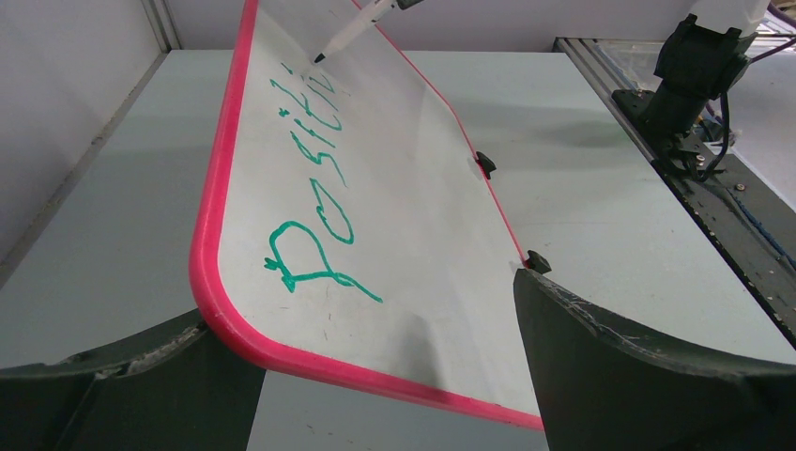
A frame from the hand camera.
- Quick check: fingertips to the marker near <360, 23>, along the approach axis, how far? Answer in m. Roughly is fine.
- 0.16 m
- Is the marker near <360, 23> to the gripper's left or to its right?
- Left
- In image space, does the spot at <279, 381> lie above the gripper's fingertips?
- No
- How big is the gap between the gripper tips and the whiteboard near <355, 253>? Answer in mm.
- 21 mm
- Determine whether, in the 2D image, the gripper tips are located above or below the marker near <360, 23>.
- Below
